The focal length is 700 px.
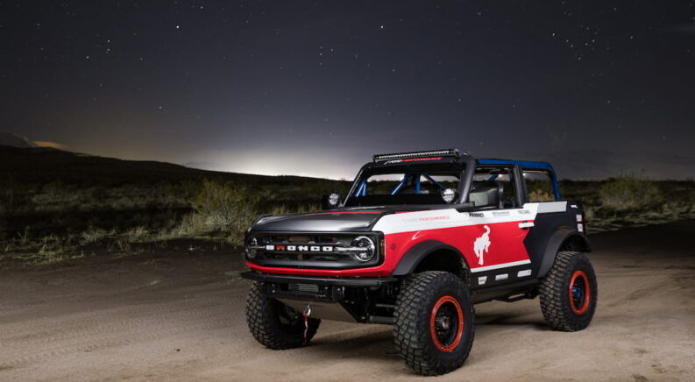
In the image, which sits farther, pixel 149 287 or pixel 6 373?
pixel 149 287

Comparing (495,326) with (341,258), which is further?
(495,326)

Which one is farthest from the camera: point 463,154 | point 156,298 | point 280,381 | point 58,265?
point 58,265

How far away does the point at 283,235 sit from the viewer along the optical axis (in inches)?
273

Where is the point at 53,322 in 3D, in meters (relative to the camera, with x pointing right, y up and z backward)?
(-3.90, -1.75, -9.23)

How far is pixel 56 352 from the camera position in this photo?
7.59 metres

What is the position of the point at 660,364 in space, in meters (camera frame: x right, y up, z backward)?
(2.96, -1.64, -6.57)

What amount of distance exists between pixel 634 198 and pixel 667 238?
19.6 m

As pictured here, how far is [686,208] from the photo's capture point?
35.8 meters

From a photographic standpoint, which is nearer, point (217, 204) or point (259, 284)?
point (259, 284)

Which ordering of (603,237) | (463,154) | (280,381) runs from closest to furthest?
(280,381) < (463,154) < (603,237)

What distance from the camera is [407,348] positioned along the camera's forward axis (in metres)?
6.26

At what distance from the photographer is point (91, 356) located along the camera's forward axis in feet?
24.4

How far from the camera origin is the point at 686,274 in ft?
43.8

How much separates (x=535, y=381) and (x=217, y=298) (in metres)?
6.33

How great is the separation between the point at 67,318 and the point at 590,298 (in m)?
6.93

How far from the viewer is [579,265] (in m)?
8.61

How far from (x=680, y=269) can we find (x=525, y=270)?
25.4ft

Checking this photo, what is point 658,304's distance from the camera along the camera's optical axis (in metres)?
10.1

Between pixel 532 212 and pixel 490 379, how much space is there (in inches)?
106

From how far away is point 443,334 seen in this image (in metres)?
6.70

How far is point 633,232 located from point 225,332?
18.3 m

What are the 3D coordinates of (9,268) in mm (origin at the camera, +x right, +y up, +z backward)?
(-7002, -1605, -14391)
